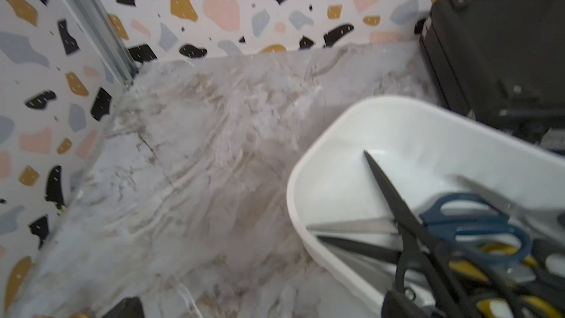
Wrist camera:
Looking down from my wrist, is the black latched case at (523, 54) off to my left? Write 1 for yes and 0 for no.
0
in my own camera frame should I move up or down so I'm pointing straight at the black latched case at (523, 54)
Reply in plain English.
Up, in the camera frame.
Tool tip moves 0.5 m along its heading. Still short of the black latched case at (523, 54) afterwards? Write 1 for yes and 0 for no.
0
